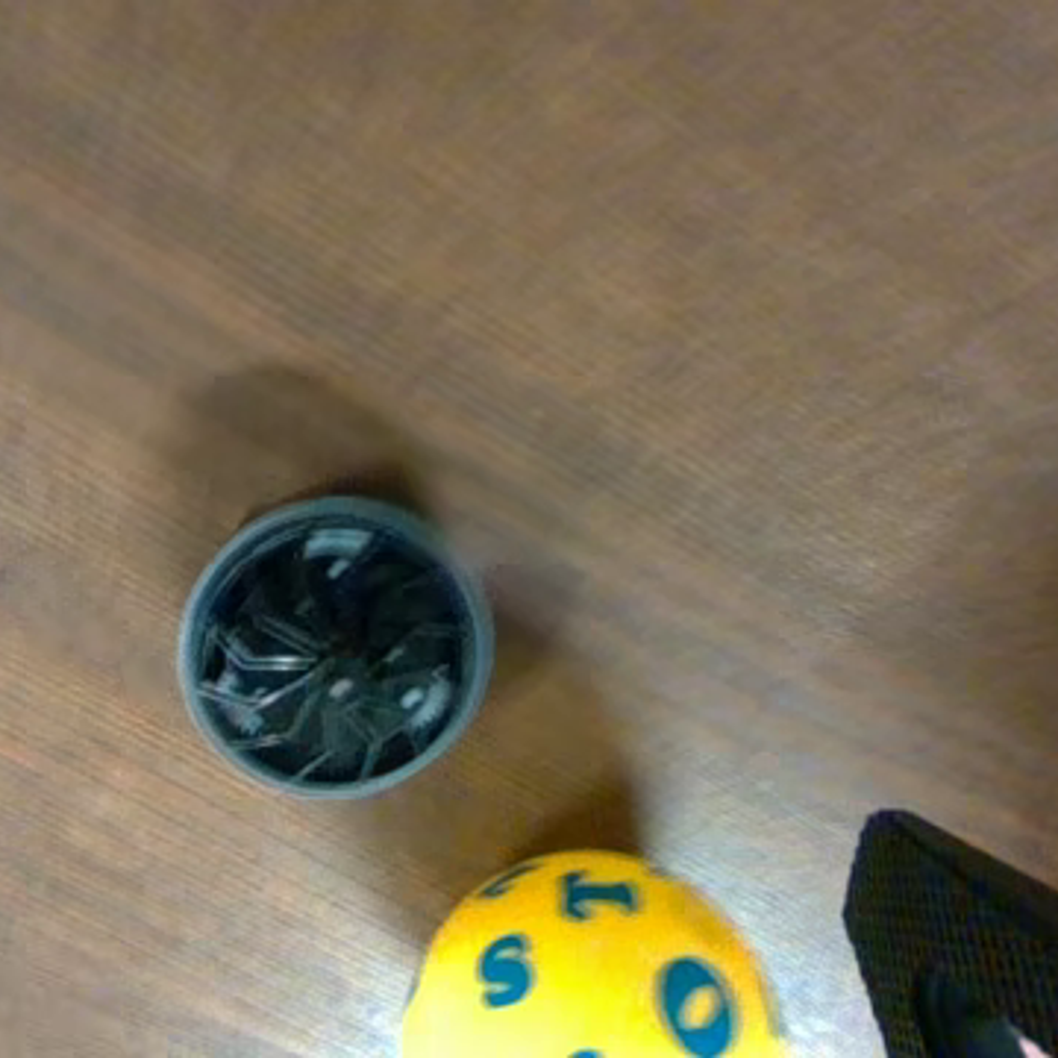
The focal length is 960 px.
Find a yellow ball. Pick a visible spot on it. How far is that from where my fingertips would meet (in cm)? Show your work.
Where the fingertips would meet: pixel (396, 868), depth ≈ 9.5 cm
Yellow ball: pixel (589, 965), depth ≈ 14.9 cm
Forward = object depth − fingertip depth = 14.9 − 9.5 = 5.4 cm
Right of the fingertips ≈ 3.0 cm
Down from the fingertips ≈ 3.4 cm
Distance = √(forward² + right² + down²) = √(5.4² + 3.0² + 3.4²) = 7.1 cm
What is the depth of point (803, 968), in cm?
21.0
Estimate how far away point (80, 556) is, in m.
0.179
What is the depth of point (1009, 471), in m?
0.193
